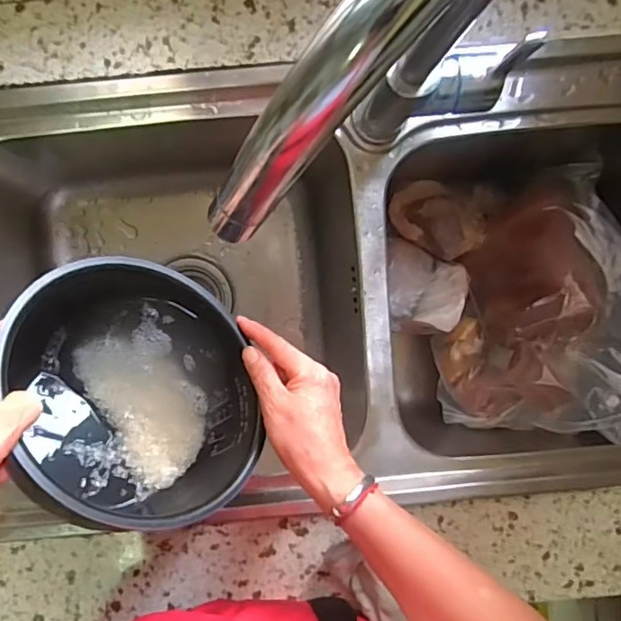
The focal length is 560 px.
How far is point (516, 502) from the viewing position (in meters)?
0.543

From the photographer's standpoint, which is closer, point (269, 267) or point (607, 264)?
point (607, 264)

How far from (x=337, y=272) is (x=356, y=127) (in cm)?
20.8

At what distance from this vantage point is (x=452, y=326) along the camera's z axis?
66.3 centimetres

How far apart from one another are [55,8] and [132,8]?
0.066 meters

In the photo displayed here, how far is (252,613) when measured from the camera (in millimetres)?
412

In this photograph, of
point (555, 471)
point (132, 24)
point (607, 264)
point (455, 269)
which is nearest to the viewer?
point (132, 24)

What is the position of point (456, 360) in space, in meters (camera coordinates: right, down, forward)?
(0.159, 0.059, 0.652)

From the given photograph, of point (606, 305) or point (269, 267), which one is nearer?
point (606, 305)

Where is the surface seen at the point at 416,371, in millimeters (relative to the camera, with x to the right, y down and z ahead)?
(132, 81, 740)

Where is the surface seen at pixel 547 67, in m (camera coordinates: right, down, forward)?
(0.201, -0.210, 0.527)

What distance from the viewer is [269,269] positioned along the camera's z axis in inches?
27.76

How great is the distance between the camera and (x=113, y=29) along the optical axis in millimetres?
476

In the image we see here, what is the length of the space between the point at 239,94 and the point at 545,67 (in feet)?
0.877

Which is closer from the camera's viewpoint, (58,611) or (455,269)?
(58,611)

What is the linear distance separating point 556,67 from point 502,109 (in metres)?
0.056

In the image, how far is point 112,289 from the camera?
0.477 m

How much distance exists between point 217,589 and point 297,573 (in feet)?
0.252

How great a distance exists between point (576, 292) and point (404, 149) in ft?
0.773

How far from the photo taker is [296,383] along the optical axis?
1.378ft

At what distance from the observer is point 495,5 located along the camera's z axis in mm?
518

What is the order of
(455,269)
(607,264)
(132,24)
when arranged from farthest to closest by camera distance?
(455,269) → (607,264) → (132,24)

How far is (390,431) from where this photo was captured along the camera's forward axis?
530mm
